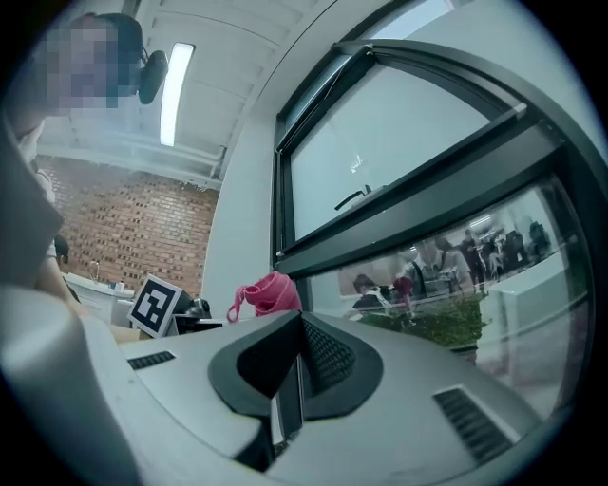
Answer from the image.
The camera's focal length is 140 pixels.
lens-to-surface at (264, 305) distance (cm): 14.6
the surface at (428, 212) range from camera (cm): 19.8
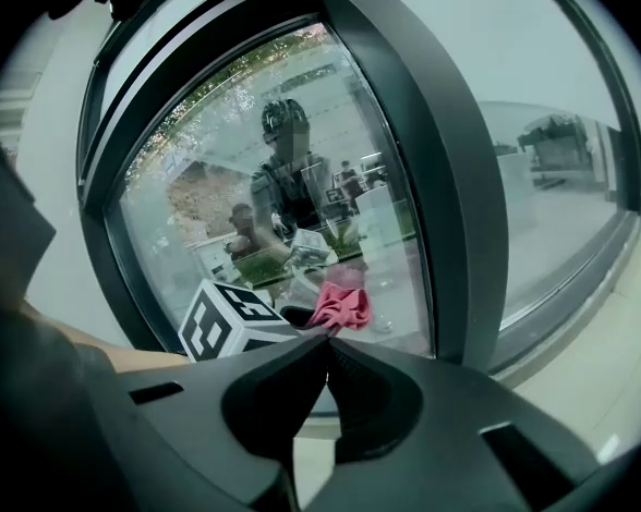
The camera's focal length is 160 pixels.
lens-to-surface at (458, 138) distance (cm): 9.5
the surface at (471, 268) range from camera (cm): 12.6
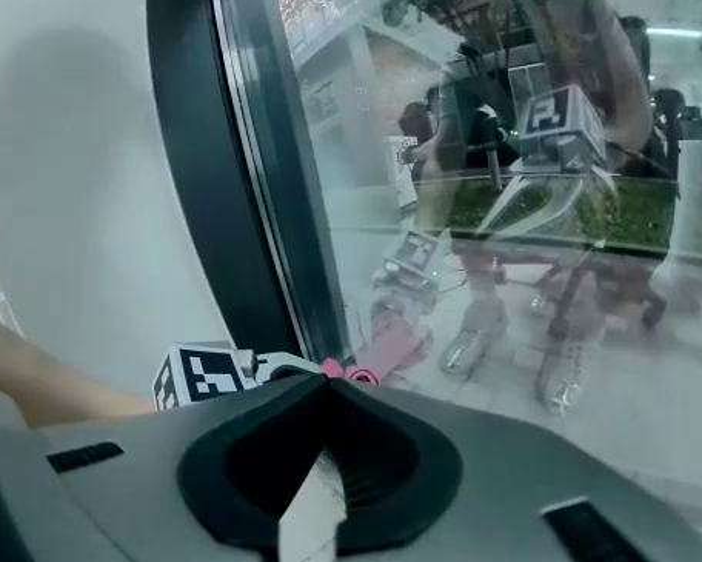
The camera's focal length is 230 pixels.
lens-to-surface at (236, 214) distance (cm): 27.7
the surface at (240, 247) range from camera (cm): 29.4
